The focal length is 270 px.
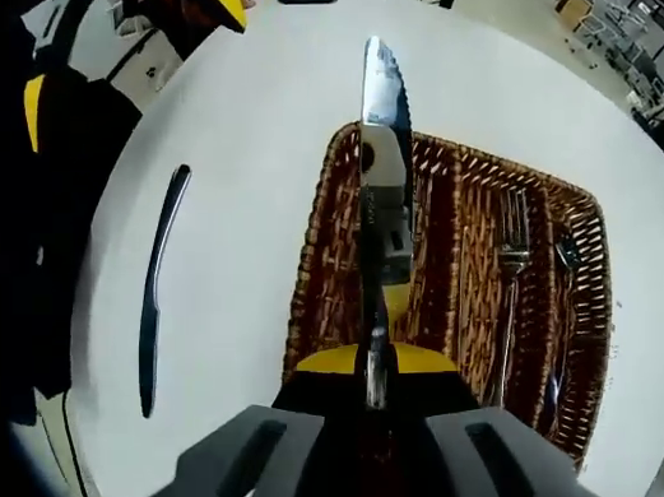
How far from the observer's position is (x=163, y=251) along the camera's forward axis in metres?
0.195

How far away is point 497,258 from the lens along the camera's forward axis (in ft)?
0.621

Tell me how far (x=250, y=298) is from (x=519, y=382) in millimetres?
215

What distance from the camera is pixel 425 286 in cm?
18.2

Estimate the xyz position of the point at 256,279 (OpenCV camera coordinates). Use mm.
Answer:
(-56, 23, 193)

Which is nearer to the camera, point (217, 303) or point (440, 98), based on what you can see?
point (217, 303)

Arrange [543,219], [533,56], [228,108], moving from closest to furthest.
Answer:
1. [543,219]
2. [228,108]
3. [533,56]

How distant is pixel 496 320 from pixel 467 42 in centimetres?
38.5

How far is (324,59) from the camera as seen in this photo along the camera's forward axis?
249 millimetres

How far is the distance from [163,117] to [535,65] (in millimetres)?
560

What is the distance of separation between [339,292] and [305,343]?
0.140 feet

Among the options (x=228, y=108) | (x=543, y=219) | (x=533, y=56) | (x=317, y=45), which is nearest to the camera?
(x=543, y=219)

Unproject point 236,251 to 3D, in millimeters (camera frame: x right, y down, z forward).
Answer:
(-74, 3, 198)

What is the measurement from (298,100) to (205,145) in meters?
0.100

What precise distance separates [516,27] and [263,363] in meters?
3.211

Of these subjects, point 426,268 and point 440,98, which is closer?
point 426,268

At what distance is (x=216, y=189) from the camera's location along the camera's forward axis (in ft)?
0.685

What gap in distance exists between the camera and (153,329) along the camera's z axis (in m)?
0.179

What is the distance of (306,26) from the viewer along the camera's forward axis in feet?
0.883

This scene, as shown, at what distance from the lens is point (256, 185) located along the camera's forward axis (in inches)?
8.28

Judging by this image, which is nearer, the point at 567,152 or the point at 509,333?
the point at 509,333

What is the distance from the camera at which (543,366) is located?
13.1 centimetres

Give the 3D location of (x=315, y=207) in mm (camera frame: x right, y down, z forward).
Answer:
(-9, -23, 150)
